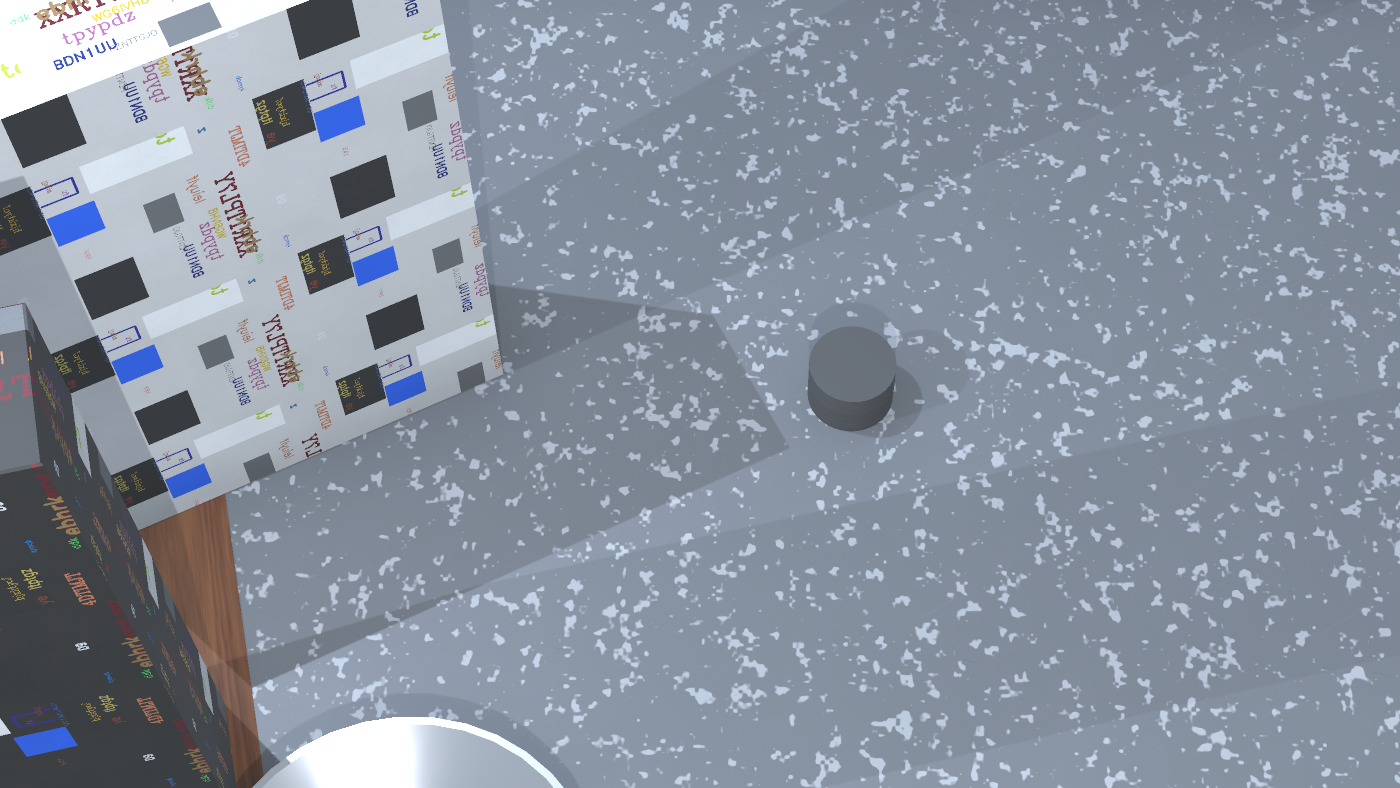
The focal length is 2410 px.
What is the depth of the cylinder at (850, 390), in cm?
104.3
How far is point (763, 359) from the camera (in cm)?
104.5
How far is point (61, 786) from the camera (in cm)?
86.5
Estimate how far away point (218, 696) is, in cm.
95.5
